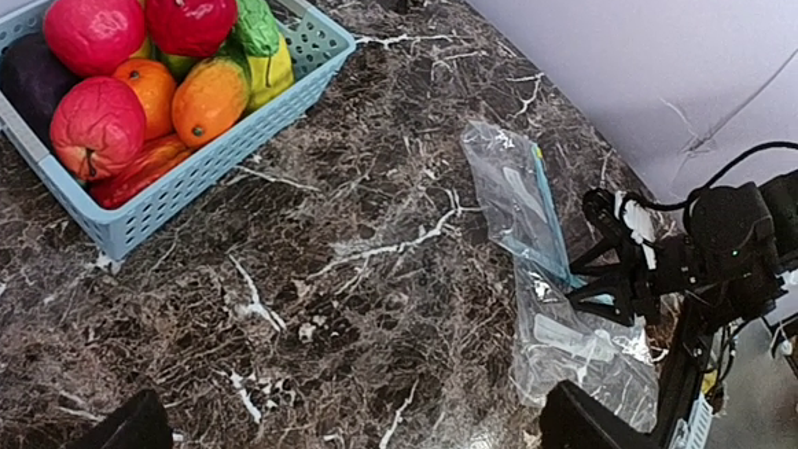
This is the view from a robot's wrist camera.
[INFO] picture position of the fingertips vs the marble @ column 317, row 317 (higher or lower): lower
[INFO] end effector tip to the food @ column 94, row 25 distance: 29.6cm
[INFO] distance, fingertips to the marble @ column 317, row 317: 26.9cm
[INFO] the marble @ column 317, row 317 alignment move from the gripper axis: left by 2.6cm, down by 16.2cm
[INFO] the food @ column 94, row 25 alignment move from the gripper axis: left by 17.5cm, up by 6.3cm
